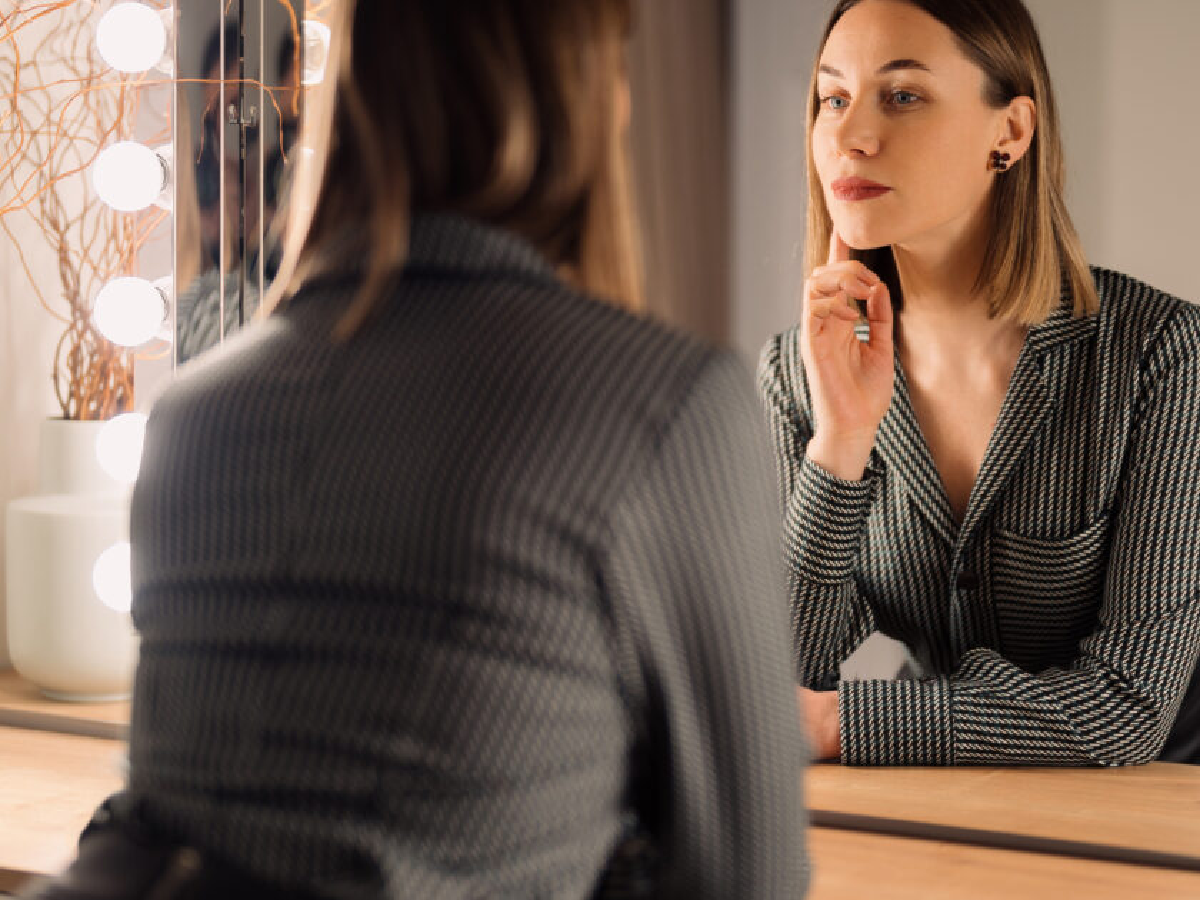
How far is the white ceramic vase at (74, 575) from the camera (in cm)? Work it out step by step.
Edges: (78, 421), (69, 701)
True span ~ 25.4 cm
Span in the image = sqrt((78 - 69)**2 + (701 - 421)**2) = 280 px
Focal length ~ 1490 px
Distance from the camera = focal length * true span / span in the image = 1490 * 25.4 / 280 = 135.2 cm
